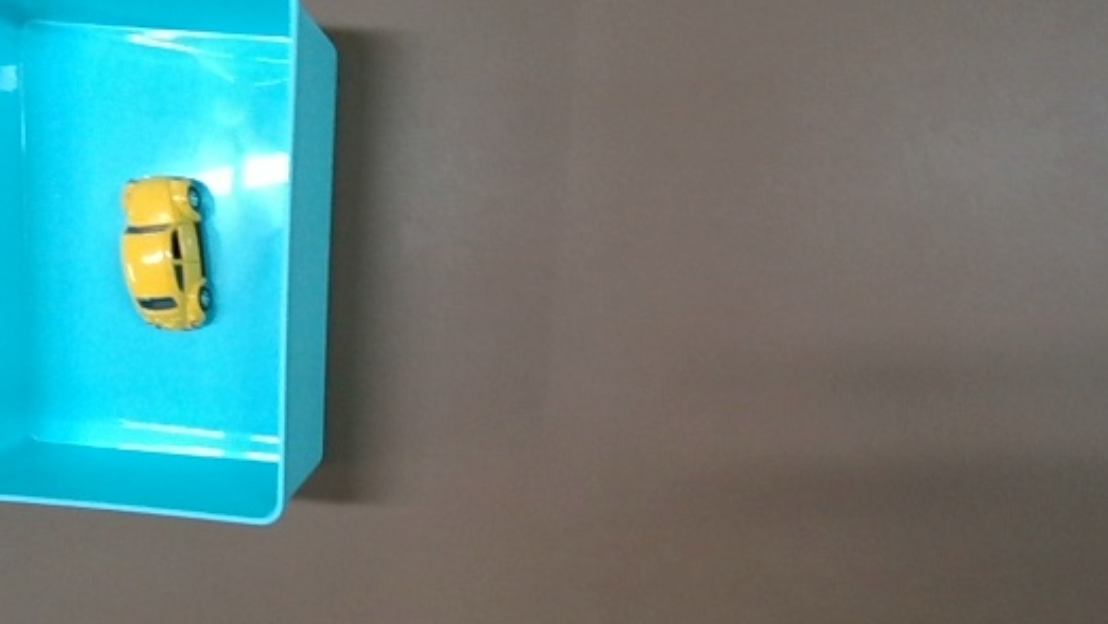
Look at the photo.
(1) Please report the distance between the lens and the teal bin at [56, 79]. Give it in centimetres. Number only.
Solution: 56.7
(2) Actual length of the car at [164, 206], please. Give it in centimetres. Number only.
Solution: 10.5
